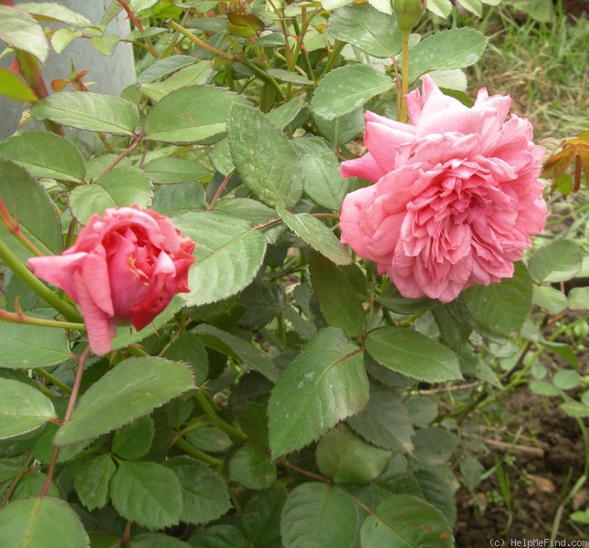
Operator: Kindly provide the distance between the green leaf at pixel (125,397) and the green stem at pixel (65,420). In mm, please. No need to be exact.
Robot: 37 mm.
